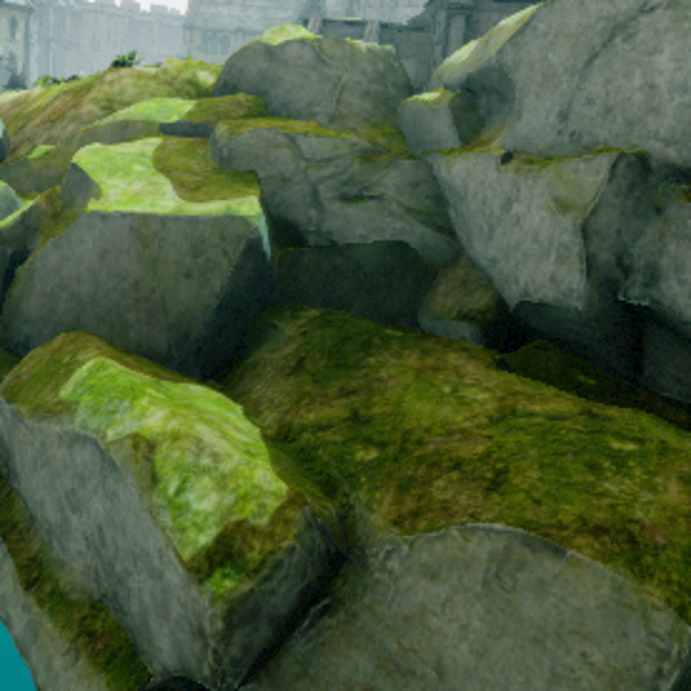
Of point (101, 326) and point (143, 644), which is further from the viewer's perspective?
point (101, 326)

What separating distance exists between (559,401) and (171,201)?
24.2ft

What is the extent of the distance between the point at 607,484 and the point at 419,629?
246 centimetres

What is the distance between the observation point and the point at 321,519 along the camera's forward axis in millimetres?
9202

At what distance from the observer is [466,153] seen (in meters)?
13.9

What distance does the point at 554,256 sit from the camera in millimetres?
11562

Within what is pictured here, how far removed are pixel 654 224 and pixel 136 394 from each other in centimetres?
719

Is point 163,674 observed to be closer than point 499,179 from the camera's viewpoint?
Yes

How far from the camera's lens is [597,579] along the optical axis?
328 inches

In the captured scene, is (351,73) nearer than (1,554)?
No

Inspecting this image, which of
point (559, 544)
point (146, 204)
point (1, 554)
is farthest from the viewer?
point (146, 204)

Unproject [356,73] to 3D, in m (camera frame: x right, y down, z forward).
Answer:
(0.21, -5.86, 16.54)

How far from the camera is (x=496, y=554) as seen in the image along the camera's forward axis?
8.77 metres

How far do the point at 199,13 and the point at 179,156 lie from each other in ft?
189

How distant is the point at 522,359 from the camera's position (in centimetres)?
1280

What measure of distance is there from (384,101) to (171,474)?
10.5 m

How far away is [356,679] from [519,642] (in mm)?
1827

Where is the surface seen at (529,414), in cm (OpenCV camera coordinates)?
(220, 73, 1069)

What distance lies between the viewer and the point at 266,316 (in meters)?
14.3

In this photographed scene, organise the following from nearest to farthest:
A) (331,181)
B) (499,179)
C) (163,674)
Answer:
1. (163,674)
2. (499,179)
3. (331,181)

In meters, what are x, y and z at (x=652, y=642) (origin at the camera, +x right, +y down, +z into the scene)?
(2.60, 2.47, 8.07)

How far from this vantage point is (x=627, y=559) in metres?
8.36

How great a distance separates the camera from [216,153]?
53.0 feet
